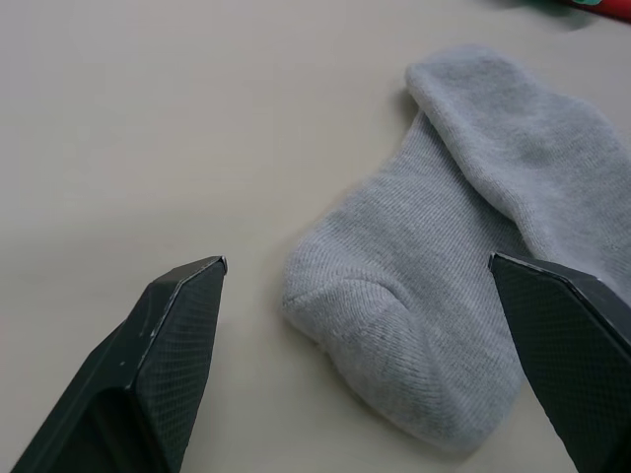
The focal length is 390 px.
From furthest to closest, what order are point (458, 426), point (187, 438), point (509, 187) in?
1. point (509, 187)
2. point (458, 426)
3. point (187, 438)

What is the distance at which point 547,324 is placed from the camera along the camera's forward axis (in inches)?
2.99

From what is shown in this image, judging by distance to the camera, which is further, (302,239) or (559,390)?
(302,239)

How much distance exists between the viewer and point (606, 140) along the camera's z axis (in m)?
0.17

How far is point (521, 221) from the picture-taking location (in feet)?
0.46

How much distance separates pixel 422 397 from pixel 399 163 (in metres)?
0.09

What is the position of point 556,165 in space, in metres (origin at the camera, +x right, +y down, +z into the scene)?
(0.106, -0.031, 0.168)

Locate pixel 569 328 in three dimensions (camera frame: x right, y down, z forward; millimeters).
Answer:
(46, 17, 69)

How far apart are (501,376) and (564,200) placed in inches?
3.54

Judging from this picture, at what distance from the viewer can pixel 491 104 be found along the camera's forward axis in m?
0.18

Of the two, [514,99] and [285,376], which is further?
[514,99]

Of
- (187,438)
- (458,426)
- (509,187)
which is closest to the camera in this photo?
(187,438)

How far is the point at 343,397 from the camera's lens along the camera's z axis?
0.334 ft

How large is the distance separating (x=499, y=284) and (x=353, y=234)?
0.05 metres

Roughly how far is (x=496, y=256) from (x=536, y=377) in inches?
1.15

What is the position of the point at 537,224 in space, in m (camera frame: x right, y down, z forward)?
(0.080, -0.004, 0.139)

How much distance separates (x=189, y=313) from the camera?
7.4cm

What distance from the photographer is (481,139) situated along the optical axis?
0.17 metres

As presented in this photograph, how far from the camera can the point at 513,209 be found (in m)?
0.14

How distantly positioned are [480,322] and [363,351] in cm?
4.5

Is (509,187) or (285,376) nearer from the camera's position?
(285,376)

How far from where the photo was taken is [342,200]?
13.8 cm

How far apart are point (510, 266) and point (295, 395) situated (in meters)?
0.06
